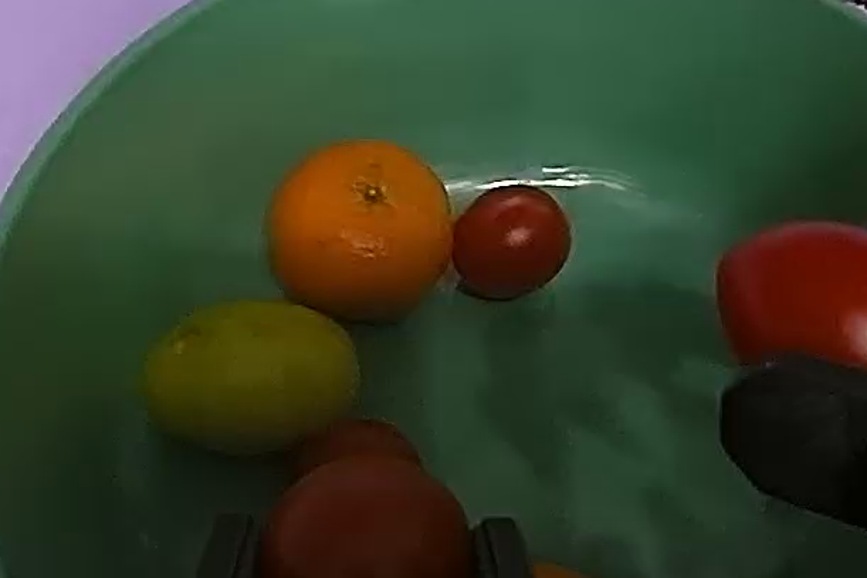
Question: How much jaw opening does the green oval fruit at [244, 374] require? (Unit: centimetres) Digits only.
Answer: 3

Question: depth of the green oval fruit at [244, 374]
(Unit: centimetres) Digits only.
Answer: 17

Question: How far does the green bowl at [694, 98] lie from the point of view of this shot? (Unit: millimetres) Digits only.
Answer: 194

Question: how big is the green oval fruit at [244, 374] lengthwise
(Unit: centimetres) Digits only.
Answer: 4

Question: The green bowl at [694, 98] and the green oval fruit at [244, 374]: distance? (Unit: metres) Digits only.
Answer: 0.12

